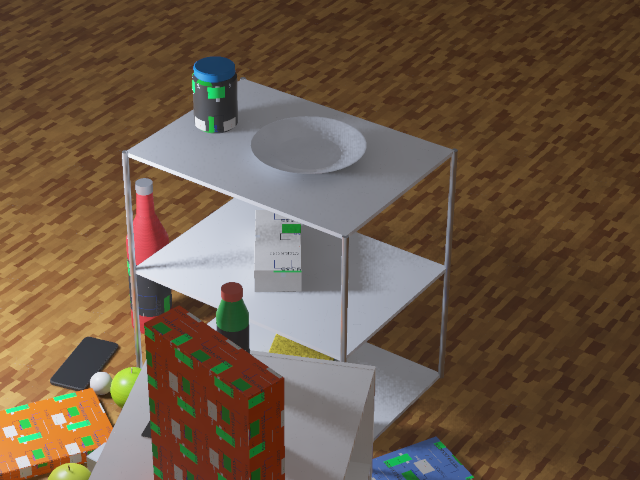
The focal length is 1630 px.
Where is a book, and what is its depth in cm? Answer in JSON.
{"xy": [420, 463], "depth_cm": 265.2}
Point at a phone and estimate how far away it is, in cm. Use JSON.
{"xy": [84, 363], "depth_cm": 288.0}
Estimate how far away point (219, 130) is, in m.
2.648
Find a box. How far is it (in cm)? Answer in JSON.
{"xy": [277, 253], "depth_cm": 269.2}
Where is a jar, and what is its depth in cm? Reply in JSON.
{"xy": [215, 94], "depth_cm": 261.1}
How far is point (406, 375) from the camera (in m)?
2.859
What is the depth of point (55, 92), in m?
3.748
